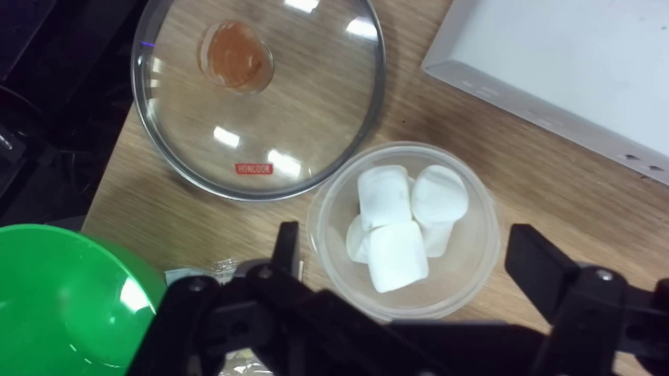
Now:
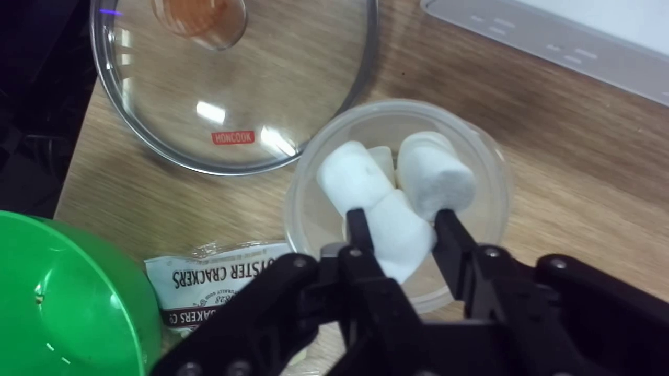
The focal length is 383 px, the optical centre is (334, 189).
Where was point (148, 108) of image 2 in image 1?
[176, 136]
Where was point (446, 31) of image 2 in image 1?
[441, 88]
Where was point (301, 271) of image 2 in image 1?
on the gripper
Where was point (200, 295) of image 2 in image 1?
hidden
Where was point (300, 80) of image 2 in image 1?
[314, 121]
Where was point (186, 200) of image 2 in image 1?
[206, 219]
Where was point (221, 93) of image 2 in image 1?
[244, 128]
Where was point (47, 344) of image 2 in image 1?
[70, 345]
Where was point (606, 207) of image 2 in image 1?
[569, 244]
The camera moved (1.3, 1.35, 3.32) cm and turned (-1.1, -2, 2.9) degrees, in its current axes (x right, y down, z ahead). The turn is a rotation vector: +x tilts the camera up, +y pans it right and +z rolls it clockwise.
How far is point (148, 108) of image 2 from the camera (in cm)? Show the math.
Same point in image 1: (176, 136)
Lens distortion: small
Without the rotation = (176, 136) rotated by (1.1, 2, -2.9) degrees = (188, 137)
Disparity in x = 188 - 148 = 40 px
Pixels from centre = 188 - 334 = -146 px
Depth = (focal length * move right - pixels from centre * move ahead) / disparity = (383 * 1.3 - (-146) * 3.32) / 40 = (497.9 - (-484.72)) / 40 = 982.62 / 40 = 24.6 cm
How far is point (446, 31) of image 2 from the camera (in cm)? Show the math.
Same point in image 1: (441, 88)
Lens distortion: small
Without the rotation = (441, 88) rotated by (1.1, 2, -2.9) degrees = (451, 73)
Disparity in y = 73 - 31 = 42 px
Pixels from centre = 73 - 189 = -116 px
Depth = (focal length * move down - pixels from centre * move ahead) / disparity = (383 * 1.35 - (-116) * 3.32) / 42 = (517.05 - (-385.12)) / 42 = 902.17 / 42 = 21.5 cm
